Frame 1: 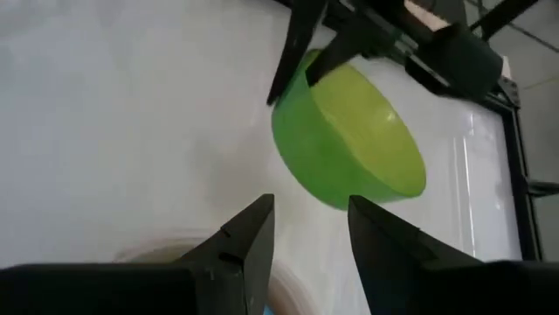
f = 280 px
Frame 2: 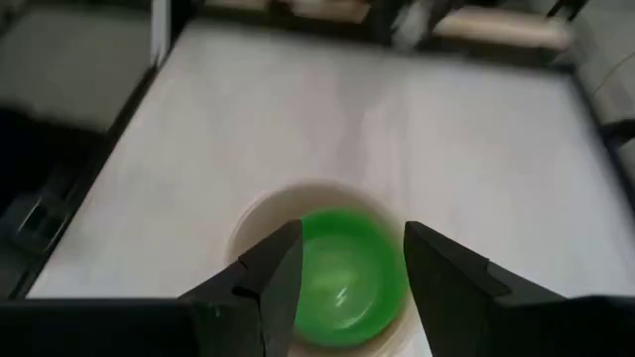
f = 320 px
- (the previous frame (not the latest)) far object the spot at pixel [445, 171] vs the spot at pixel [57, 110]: The spot at pixel [445, 171]
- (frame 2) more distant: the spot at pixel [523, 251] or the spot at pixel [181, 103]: The spot at pixel [181, 103]
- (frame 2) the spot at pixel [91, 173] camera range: 392 millimetres
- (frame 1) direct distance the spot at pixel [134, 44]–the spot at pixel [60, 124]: 118 millimetres
